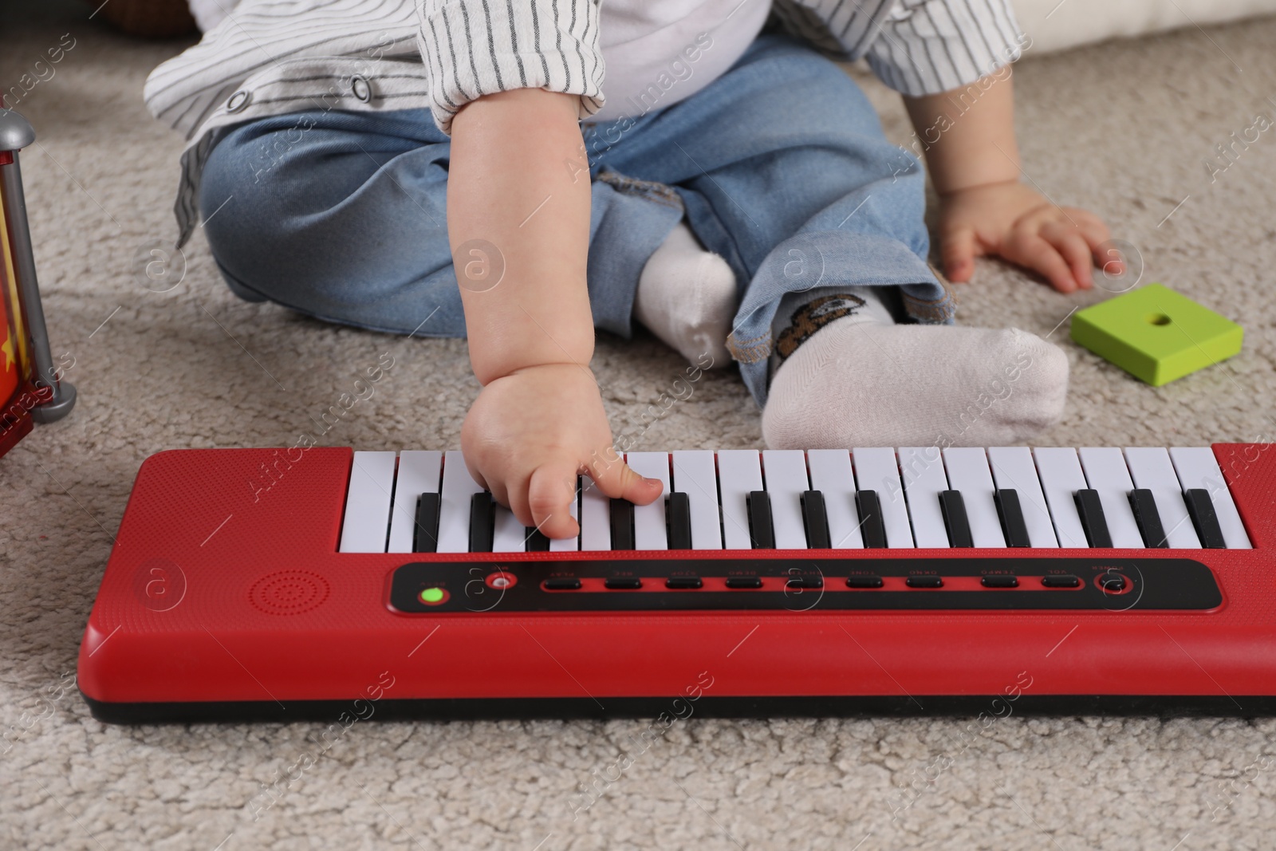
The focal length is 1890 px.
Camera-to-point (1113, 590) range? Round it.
25 inches
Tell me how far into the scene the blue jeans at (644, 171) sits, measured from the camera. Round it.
36 inches
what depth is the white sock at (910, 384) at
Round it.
29 inches
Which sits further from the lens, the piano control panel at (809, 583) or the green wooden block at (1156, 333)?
The green wooden block
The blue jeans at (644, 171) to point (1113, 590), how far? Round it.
14 inches
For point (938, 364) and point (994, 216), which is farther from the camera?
Point (994, 216)
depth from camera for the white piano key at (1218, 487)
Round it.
27 inches
